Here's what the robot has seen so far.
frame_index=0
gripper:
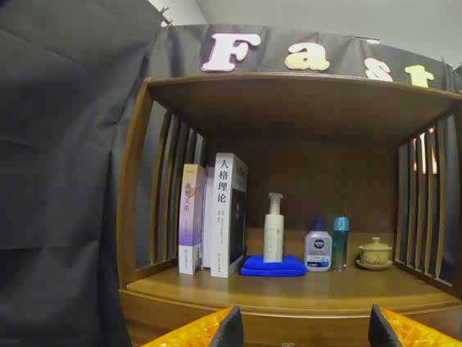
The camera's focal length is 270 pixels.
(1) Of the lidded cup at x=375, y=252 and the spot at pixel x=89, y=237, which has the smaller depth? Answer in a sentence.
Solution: Of the two, the lidded cup at x=375, y=252 and the spot at pixel x=89, y=237, the one nearest the camera is the lidded cup at x=375, y=252.
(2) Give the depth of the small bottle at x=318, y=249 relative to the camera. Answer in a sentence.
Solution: The depth at the small bottle at x=318, y=249 is 0.533 m.
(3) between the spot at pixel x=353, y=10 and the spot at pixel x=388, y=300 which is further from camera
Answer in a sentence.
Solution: Given the spot at pixel x=353, y=10 and the spot at pixel x=388, y=300, the farther one from the lens is the spot at pixel x=353, y=10.
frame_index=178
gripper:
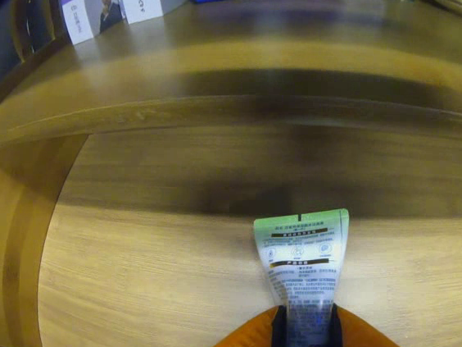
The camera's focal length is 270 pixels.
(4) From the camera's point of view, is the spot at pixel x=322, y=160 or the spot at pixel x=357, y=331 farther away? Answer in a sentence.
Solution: Comparing how far the spot at pixel x=357, y=331 and the spot at pixel x=322, y=160 are from the camera, the farther is the spot at pixel x=322, y=160.
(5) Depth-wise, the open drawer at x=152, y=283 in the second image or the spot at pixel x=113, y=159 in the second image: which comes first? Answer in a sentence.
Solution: Of the two, the open drawer at x=152, y=283 in the second image and the spot at pixel x=113, y=159 in the second image, the one nearest the camera is the open drawer at x=152, y=283 in the second image.
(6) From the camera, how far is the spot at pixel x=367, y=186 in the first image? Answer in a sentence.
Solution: From where the picture was taken, the spot at pixel x=367, y=186 in the first image is about 0.634 m away.
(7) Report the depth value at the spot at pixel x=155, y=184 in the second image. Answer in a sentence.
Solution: The distance from the camera to the spot at pixel x=155, y=184 in the second image is 0.224 m.
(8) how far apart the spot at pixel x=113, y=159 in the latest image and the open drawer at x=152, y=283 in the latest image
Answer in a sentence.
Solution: The distance from the spot at pixel x=113, y=159 in the latest image to the open drawer at x=152, y=283 in the latest image is 0.148 m.
